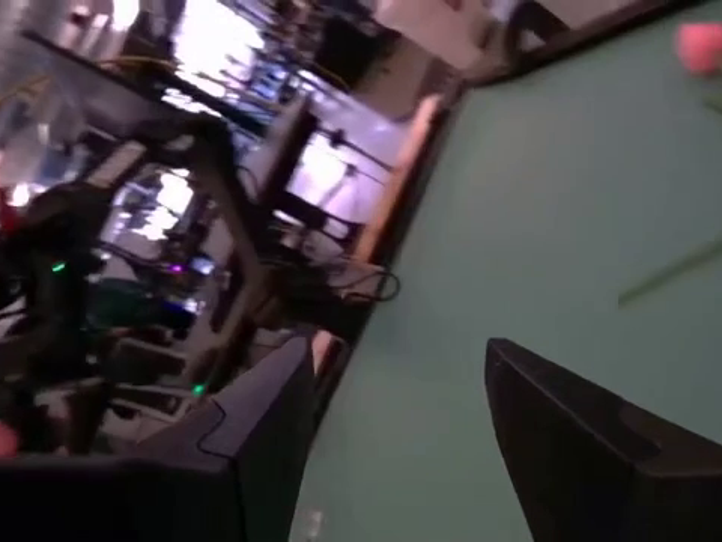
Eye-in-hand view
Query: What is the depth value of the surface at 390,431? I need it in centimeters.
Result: around 51.5 centimeters
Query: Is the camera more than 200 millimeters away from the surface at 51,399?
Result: yes
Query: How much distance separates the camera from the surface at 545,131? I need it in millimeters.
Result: around 510 millimeters
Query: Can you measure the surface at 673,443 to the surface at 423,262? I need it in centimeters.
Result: around 54.5 centimeters
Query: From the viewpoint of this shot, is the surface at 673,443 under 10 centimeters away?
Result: yes
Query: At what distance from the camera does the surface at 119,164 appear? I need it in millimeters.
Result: around 598 millimeters
